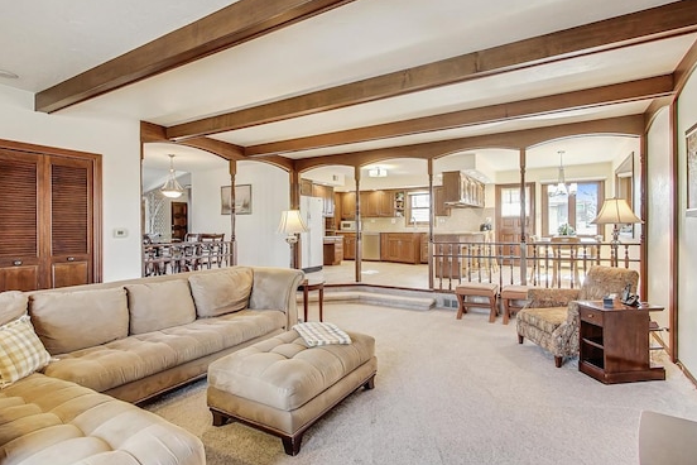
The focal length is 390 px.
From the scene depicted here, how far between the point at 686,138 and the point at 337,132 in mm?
4128

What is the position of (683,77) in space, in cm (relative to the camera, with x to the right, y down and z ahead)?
(286, -131, 328)

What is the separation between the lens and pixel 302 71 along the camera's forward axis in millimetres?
3584

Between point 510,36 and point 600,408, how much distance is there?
271 cm

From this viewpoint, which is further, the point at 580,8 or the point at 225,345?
the point at 225,345

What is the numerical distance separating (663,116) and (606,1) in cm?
234

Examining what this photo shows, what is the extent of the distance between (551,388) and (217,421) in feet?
8.01

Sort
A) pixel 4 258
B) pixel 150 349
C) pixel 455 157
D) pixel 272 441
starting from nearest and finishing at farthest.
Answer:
pixel 272 441 → pixel 150 349 → pixel 4 258 → pixel 455 157

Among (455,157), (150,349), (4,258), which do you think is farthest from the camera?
(455,157)

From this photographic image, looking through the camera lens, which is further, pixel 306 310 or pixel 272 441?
pixel 306 310

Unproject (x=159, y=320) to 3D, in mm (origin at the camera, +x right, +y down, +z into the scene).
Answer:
(-1544, 724, 3223)

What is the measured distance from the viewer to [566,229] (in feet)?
24.5

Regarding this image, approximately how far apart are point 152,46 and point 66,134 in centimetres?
244

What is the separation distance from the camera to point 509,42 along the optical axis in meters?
2.96

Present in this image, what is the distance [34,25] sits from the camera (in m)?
2.87

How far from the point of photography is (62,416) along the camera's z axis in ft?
5.62

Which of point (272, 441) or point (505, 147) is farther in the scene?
point (505, 147)

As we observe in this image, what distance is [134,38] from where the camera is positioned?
2.98m

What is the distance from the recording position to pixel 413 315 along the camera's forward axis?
17.8ft

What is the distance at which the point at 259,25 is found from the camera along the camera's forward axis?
2367mm

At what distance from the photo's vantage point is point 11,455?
1.41 metres

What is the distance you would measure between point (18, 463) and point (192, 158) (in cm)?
705

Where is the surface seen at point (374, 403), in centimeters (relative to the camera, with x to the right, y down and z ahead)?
(19, 121, 272)
